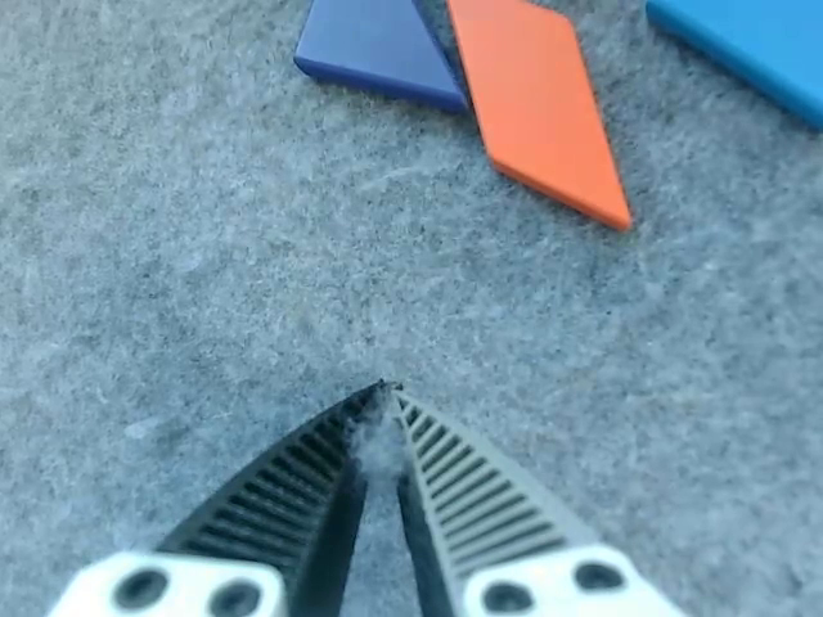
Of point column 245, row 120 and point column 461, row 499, point column 461, row 499 is higher.
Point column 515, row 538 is 2.0 inches above the table.
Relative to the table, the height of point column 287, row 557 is 2.3 inches.
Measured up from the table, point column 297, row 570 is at 2.4 inches.
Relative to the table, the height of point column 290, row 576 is 2.5 inches.
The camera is 5.3 inches above the table.
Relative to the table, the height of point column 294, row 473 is 1.7 inches.
